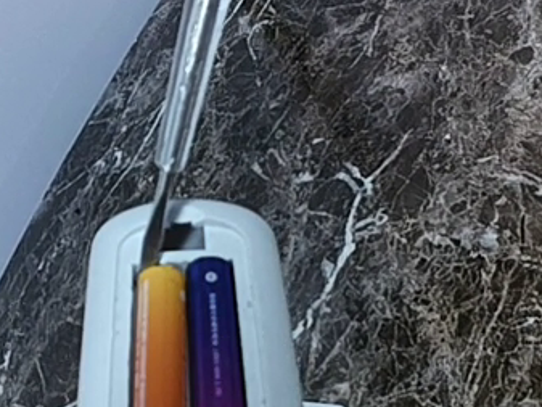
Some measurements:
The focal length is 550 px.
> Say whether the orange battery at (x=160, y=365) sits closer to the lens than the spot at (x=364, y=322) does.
yes
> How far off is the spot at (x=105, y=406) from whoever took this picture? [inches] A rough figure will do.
~4 in
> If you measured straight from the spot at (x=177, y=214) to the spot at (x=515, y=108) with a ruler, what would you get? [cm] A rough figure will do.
~26 cm
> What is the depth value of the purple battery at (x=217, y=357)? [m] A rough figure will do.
~0.10 m
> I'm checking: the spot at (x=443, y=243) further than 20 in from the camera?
no
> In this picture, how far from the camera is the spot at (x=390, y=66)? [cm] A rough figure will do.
~39 cm
